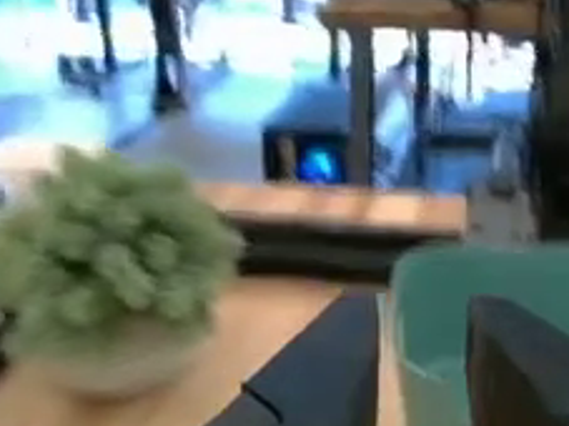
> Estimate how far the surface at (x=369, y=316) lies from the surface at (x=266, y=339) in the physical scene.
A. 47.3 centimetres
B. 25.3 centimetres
A.
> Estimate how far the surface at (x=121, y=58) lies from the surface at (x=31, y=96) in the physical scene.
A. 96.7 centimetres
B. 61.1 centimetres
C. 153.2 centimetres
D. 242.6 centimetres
B.
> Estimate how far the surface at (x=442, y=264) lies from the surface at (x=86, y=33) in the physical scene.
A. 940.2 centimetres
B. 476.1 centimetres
B.
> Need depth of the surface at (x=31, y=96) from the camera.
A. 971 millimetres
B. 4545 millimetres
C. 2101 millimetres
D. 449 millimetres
B.
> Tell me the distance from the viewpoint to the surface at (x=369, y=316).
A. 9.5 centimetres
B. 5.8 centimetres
A.
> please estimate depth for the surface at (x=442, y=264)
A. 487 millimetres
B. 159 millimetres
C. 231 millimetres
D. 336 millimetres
A.
